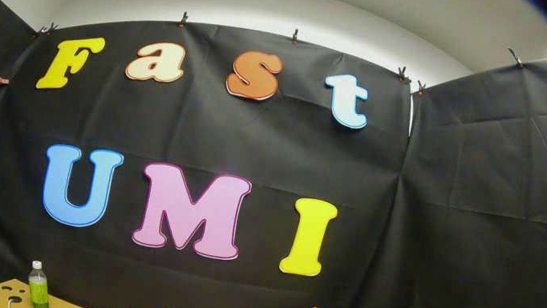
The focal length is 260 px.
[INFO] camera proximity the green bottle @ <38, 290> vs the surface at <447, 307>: green bottle @ <38, 290>
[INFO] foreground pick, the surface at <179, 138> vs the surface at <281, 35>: surface at <179, 138>
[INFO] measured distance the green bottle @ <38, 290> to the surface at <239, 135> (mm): 898
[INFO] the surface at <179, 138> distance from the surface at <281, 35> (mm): 778
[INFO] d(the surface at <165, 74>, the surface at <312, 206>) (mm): 817
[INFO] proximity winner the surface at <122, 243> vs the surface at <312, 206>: surface at <122, 243>
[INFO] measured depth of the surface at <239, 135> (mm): 924
